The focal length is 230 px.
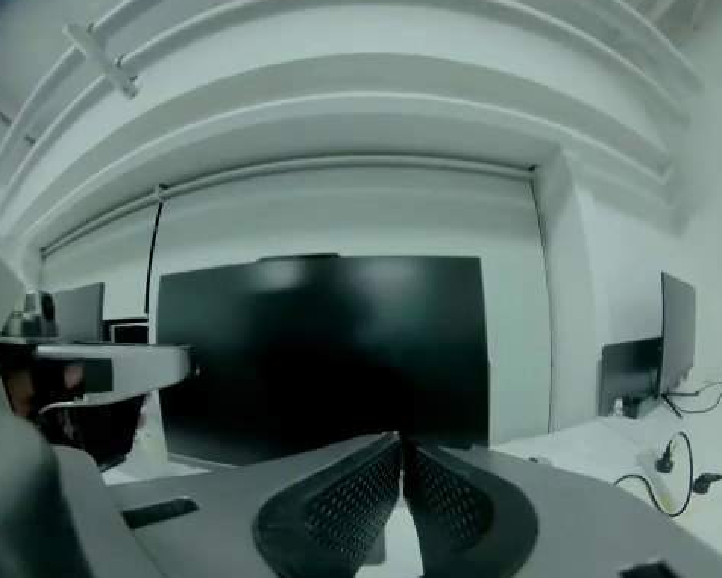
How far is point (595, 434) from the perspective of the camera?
1.123 ft

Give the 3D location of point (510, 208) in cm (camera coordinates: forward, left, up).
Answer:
(81.2, -60.2, 35.4)

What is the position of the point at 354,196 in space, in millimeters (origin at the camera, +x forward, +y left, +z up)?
(856, 31, 349)

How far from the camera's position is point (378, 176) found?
34.05 inches

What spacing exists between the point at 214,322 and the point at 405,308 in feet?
0.929

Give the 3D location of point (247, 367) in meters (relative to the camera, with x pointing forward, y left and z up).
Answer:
(0.304, 0.163, -0.107)

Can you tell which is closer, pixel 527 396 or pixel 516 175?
pixel 527 396

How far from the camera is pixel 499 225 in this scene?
2.632 feet

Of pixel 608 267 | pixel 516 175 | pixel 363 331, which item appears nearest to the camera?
pixel 363 331

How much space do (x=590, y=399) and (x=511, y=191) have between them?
0.873m

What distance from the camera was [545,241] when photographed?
2.520ft

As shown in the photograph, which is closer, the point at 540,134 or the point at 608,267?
the point at 608,267

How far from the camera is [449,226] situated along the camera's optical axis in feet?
2.666

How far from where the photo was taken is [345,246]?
2.706 feet

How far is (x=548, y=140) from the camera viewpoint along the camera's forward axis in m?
0.652

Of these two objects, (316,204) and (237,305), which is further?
(316,204)

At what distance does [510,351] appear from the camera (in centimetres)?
71.4

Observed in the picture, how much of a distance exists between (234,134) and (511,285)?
3.848ft

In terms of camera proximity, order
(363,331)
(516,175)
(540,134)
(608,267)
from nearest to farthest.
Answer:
1. (363,331)
2. (608,267)
3. (540,134)
4. (516,175)

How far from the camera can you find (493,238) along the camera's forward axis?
2.604ft

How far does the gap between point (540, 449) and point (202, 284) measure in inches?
31.27

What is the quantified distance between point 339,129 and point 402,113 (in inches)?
8.93

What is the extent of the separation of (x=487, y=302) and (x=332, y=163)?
0.796 metres
